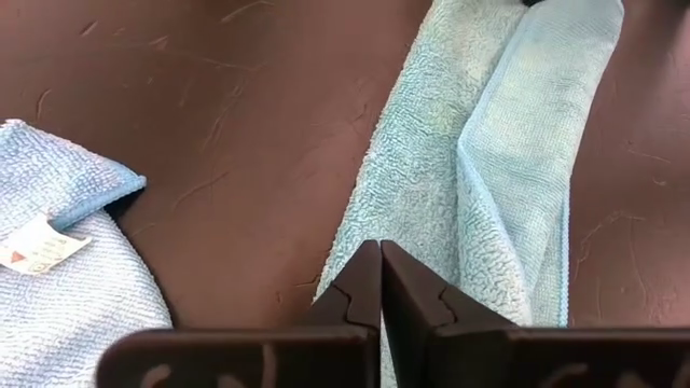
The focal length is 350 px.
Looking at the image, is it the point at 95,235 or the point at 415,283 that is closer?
the point at 415,283

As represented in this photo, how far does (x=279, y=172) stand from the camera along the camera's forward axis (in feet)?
0.577

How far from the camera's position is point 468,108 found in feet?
0.639

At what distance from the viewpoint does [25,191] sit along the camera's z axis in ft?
0.448

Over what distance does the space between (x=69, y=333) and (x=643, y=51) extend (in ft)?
1.208

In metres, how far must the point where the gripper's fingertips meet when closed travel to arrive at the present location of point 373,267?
0.027

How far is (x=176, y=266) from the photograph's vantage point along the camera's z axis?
0.507 feet

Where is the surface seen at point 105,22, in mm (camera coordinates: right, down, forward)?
(-133, -96, 190)

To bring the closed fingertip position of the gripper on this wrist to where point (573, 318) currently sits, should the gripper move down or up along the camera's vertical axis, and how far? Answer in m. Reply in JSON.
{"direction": "down", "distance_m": 0.042}

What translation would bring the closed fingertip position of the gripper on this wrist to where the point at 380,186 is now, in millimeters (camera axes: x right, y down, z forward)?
(6, -24, 61)

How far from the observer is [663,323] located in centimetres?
18.0

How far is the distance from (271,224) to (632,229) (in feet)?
0.659

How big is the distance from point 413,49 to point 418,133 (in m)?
0.057

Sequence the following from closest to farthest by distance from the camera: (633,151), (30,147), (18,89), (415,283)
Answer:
1. (415,283)
2. (30,147)
3. (18,89)
4. (633,151)

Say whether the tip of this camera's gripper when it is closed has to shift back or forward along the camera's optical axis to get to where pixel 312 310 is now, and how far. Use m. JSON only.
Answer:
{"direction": "back", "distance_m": 0.046}

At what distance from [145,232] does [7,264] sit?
4.6cm

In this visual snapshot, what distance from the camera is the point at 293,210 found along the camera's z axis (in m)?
0.170

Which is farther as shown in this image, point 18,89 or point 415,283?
point 18,89

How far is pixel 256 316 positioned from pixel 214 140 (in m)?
0.089

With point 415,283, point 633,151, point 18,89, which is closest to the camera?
point 415,283

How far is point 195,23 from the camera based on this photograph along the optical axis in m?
0.198

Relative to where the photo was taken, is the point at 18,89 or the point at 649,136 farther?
the point at 649,136

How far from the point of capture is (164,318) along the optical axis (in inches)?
5.50

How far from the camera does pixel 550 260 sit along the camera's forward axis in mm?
172

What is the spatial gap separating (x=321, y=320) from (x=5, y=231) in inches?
5.75

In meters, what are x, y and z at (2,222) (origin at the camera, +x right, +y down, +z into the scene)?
(-0.133, 0.010, 0.133)

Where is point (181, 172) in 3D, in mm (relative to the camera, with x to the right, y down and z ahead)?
(-80, -12, 168)
